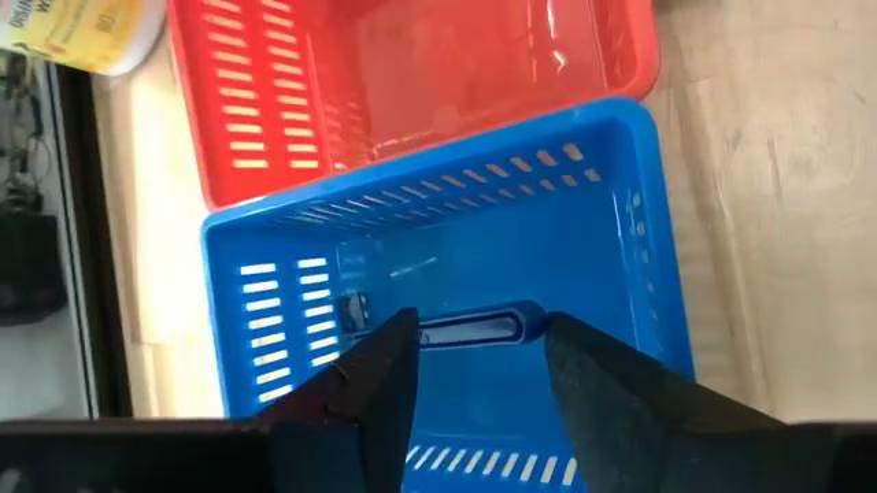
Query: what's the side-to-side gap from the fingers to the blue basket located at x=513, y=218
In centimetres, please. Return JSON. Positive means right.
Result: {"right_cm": 1.6}
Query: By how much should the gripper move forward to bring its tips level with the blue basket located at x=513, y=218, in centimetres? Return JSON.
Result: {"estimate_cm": 6.2}
